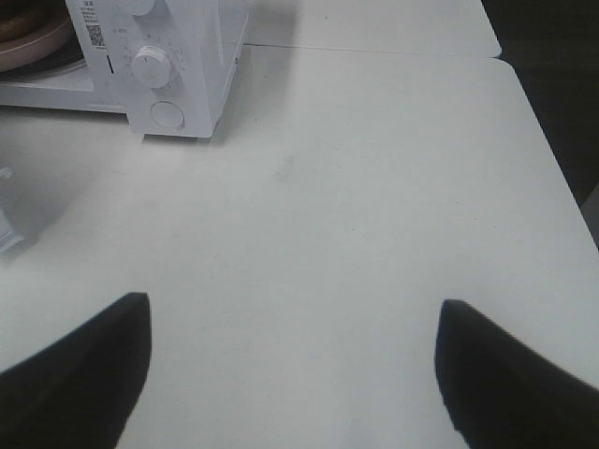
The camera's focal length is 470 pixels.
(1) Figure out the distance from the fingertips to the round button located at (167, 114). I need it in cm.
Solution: around 43.3 centimetres
